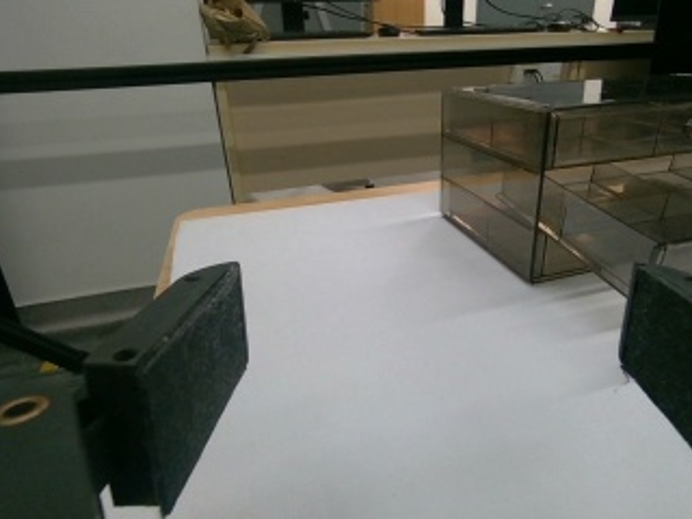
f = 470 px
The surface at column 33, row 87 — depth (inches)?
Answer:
34.9
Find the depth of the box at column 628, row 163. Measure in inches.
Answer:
10.8
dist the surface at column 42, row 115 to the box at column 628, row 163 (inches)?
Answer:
52.8
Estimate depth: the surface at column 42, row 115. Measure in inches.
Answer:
47.6
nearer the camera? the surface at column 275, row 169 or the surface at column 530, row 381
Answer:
surface at column 530, row 381
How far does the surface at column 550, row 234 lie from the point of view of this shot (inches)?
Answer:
10.3
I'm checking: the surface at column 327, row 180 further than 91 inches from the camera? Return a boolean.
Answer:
false
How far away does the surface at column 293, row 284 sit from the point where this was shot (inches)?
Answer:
11.9
